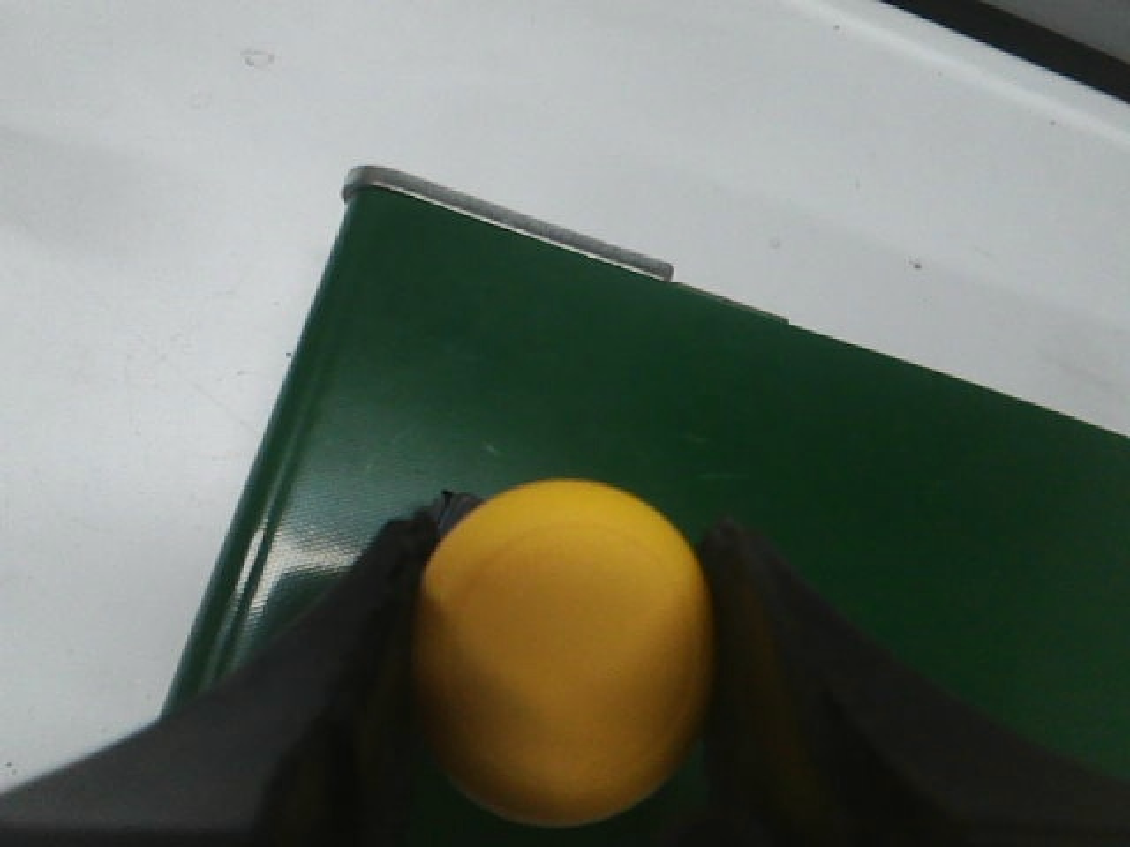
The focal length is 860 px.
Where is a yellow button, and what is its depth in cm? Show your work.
Pixel: (562, 662)
Edges: (415, 652), (712, 652)
Size in the image = 712 − 415 = 297 px
Actual size ≈ 3.7 cm
Depth = focal length × actual size / size in the image = 860 × 3.7 / 297 = 10.7 cm
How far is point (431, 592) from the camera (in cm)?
10.9
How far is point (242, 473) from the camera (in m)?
0.246
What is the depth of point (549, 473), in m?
0.195
